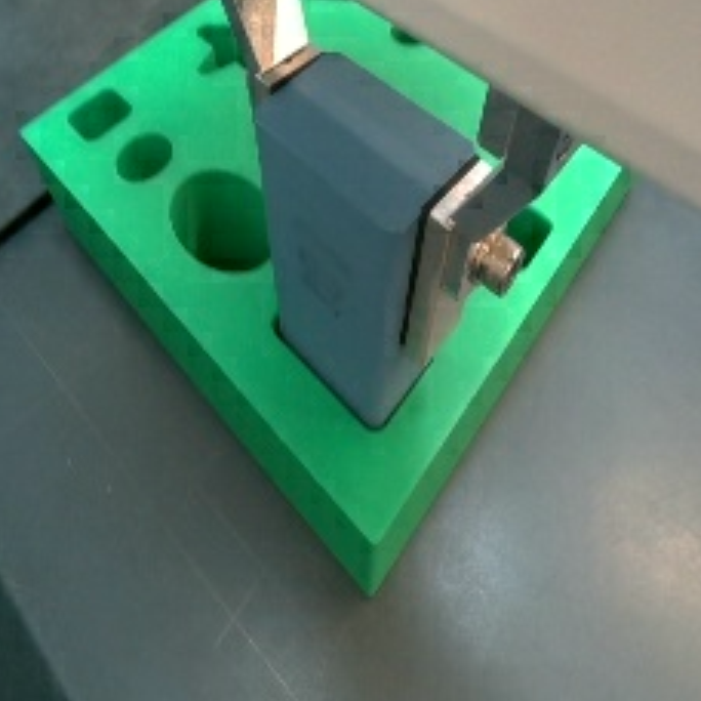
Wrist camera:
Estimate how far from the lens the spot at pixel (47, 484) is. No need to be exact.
About 8 inches.
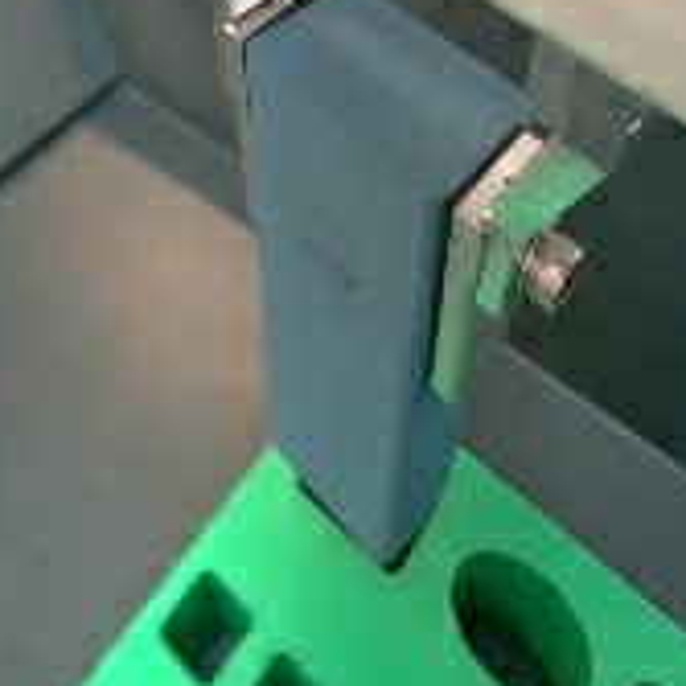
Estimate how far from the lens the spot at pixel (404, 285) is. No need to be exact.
About 5 inches.
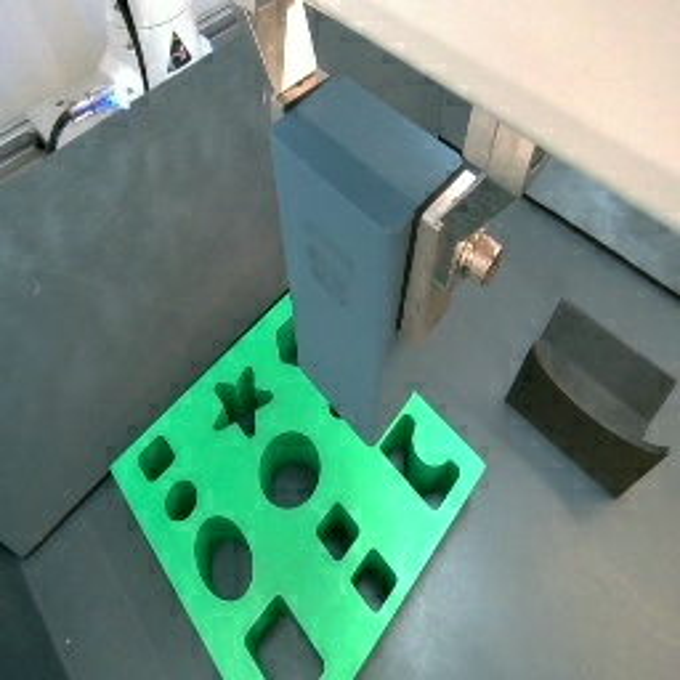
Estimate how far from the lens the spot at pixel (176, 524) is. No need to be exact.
About 13 inches.
